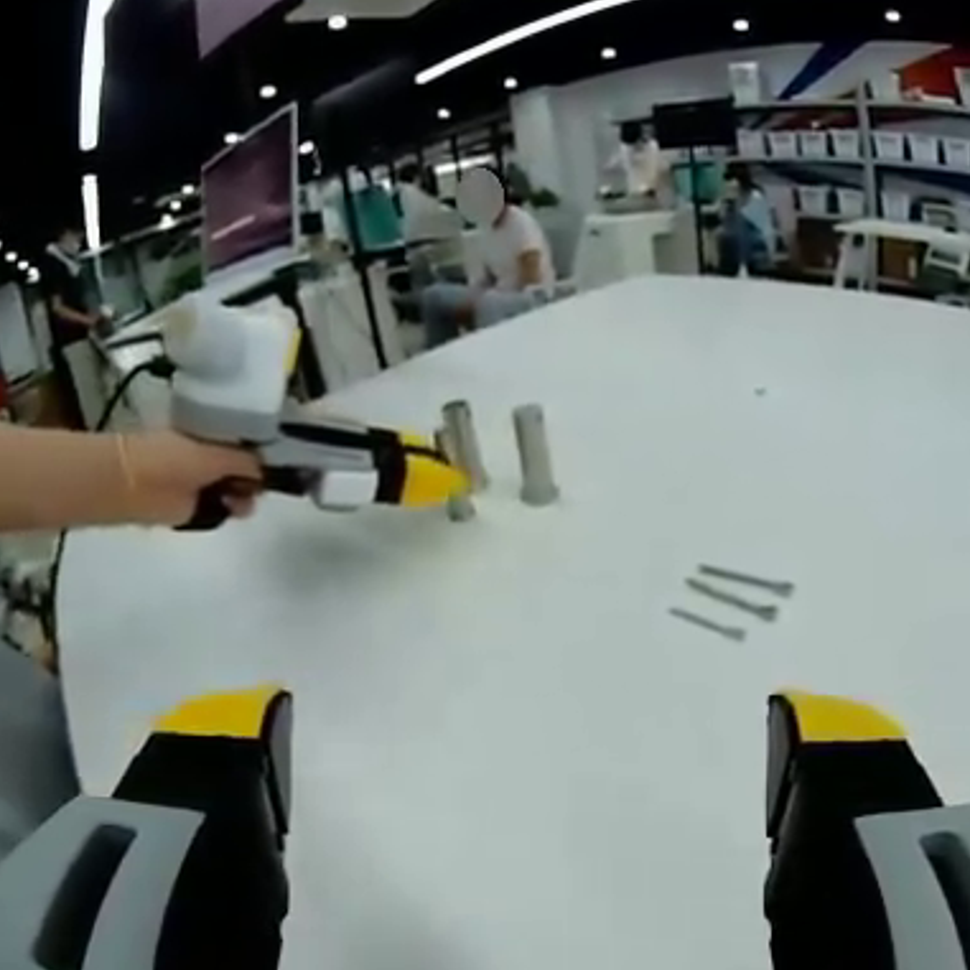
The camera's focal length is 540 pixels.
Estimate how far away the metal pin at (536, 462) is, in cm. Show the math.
Real span ≈ 6.7 cm
Edges: (532, 405), (540, 504)
Span in the image = √((540 − 532)² + (504 − 405)²) = 99 px
Depth = focal length × real span ÷ span in the image = 540 × 6.7 ÷ 99 = 36.5 cm
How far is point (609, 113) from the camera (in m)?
4.98
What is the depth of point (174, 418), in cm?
24.8
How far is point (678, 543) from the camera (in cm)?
29.7
